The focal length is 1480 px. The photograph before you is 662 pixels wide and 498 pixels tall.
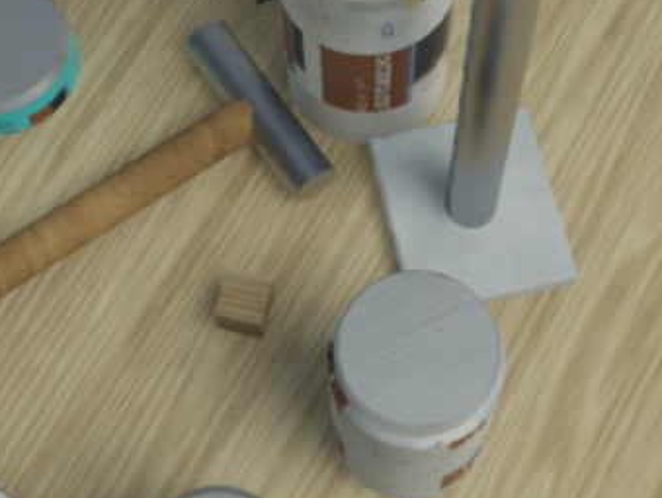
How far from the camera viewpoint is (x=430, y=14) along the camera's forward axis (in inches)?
27.40

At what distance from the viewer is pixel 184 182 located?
79.1 centimetres

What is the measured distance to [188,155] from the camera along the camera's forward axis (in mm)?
780

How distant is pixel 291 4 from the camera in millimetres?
701

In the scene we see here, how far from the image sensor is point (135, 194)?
2.541 feet
